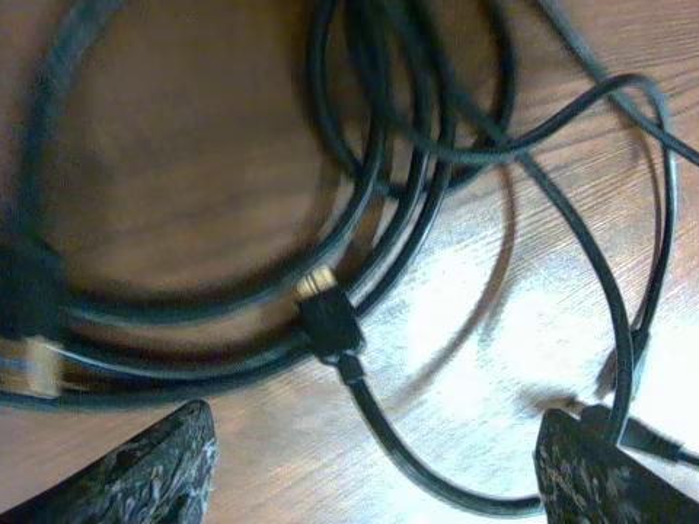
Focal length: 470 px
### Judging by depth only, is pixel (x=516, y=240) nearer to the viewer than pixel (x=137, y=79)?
No.

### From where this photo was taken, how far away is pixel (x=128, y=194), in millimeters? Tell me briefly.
Somewhere near 126 mm.

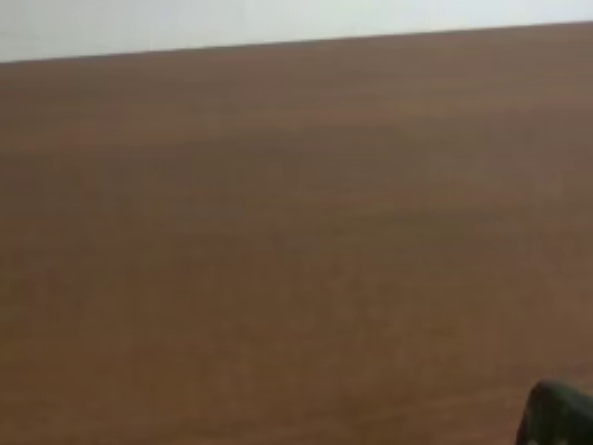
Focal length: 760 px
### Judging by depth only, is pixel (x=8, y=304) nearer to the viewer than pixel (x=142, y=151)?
Yes.

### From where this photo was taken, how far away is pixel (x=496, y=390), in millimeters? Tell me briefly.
Somewhere near 337 mm.

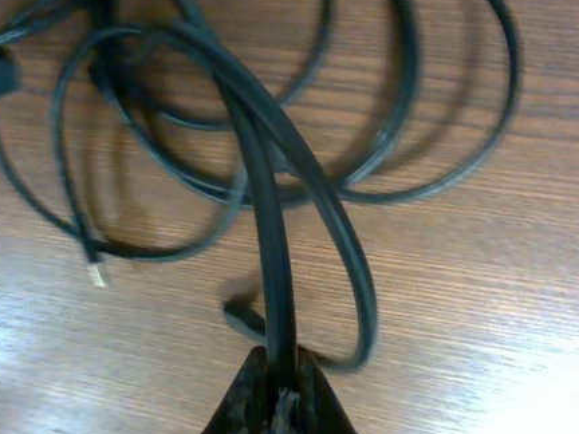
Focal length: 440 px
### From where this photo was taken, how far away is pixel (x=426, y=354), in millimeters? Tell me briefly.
Somewhere near 216 mm.

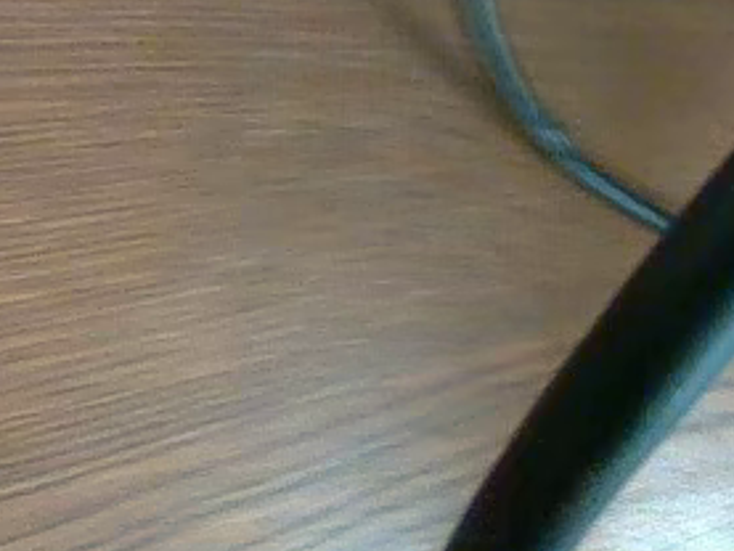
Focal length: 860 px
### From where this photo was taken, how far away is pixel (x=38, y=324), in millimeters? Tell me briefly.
Somewhere near 149 mm.

